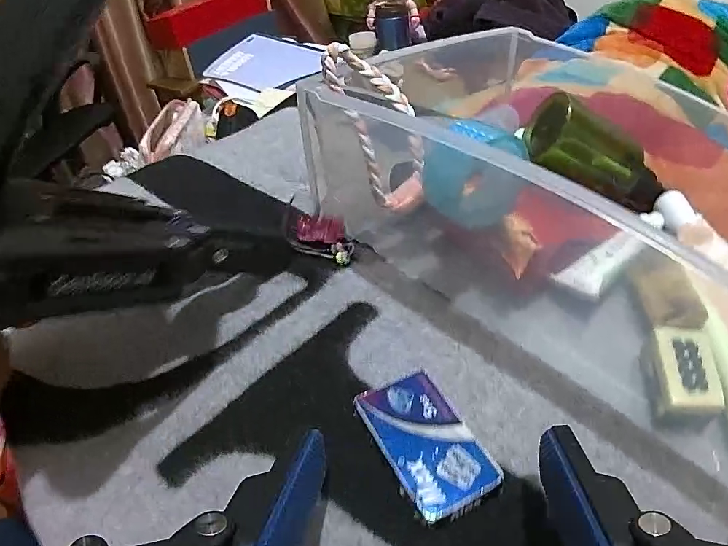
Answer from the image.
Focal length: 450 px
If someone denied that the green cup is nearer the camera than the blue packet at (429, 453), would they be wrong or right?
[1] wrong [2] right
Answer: [2]
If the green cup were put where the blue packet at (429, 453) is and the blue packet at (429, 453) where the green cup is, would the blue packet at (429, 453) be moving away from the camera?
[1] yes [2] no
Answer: [1]
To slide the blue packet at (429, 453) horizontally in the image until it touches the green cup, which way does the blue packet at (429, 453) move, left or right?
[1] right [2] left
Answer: [1]
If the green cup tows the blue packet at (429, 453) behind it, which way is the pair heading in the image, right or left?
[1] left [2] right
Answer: [2]
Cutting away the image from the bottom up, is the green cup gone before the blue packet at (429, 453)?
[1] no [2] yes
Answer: [1]
